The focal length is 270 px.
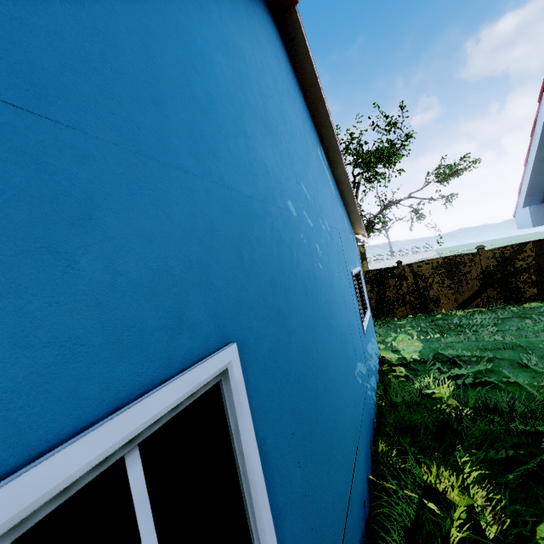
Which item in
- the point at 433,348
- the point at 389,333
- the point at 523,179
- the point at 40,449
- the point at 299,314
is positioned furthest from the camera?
the point at 389,333

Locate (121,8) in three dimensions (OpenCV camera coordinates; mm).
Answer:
(-640, -1119, 1153)

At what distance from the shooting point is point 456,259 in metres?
11.5

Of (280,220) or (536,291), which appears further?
(536,291)

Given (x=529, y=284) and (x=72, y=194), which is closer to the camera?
(x=72, y=194)

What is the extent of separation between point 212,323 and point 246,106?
1.84 metres

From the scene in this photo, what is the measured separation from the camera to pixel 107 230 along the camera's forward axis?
2.98ft

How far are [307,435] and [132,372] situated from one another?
5.57 feet

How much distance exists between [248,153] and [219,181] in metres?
0.61

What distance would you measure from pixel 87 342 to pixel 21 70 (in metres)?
0.78

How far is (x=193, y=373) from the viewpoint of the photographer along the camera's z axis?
1102 millimetres

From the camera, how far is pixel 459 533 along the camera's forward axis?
307 centimetres

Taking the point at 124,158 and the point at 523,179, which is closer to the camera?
the point at 124,158

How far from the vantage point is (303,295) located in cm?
265

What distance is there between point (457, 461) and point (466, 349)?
15.4ft

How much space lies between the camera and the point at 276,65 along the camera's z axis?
340 centimetres

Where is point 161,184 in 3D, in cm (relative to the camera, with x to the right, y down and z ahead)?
(-48, -38, 118)

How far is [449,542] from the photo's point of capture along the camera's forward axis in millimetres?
3008

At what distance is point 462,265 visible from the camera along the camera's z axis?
37.4 feet

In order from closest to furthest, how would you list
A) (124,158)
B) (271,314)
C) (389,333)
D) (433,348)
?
(124,158), (271,314), (433,348), (389,333)

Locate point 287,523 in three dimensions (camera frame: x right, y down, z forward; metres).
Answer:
(0.09, 1.48, 1.60)

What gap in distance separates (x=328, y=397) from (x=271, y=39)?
4285mm

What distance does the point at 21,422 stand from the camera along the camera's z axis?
0.62 m
